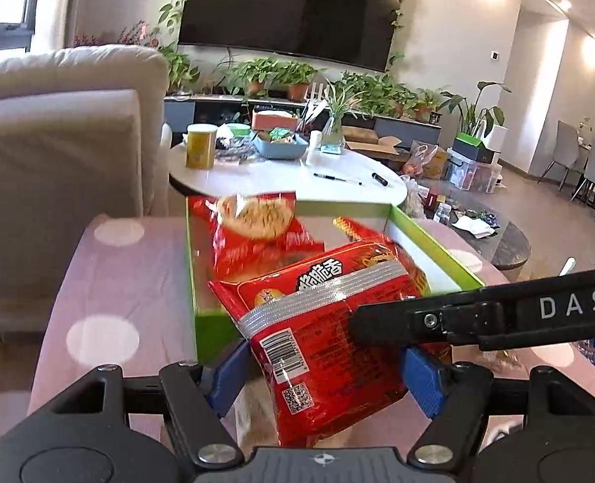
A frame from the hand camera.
Comparing the surface at (164, 156) and the surface at (554, 396), the smaller distance from the camera belongs to the surface at (554, 396).
The depth of the surface at (565, 15) is 2.93m.
Looking at the surface at (390, 220) and the surface at (258, 26), the one further back is the surface at (258, 26).
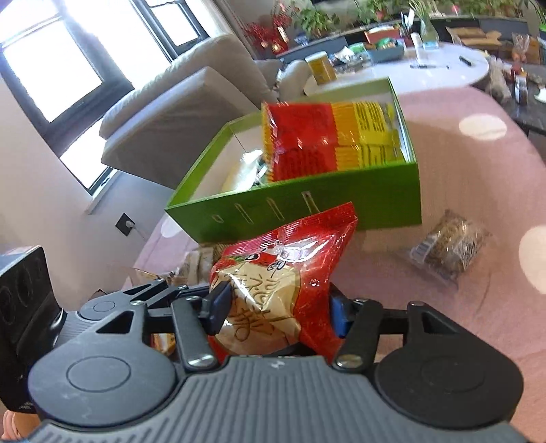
Comparing the surface at (256, 37) and the surface at (145, 169), the smaller distance from the camera belongs to the surface at (145, 169).
The depth of the surface at (333, 47) is 1.82m.
Looking at the surface at (231, 40) and the surface at (264, 62), the one further back is the surface at (264, 62).
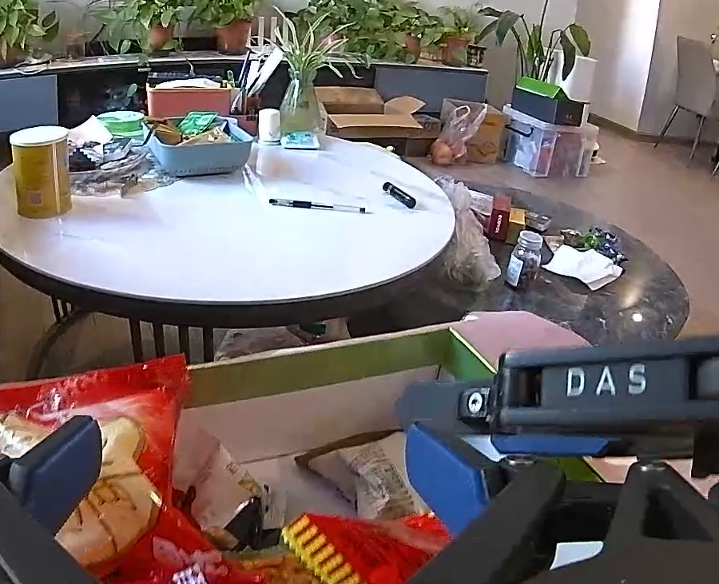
Comparing the surface at (109, 4) and the surface at (654, 33), the smaller distance from the camera belongs to the surface at (109, 4).
The depth of the surface at (59, 349) is 1.16m.
Looking at the surface at (300, 533) and the surface at (298, 171), the one further back is the surface at (298, 171).
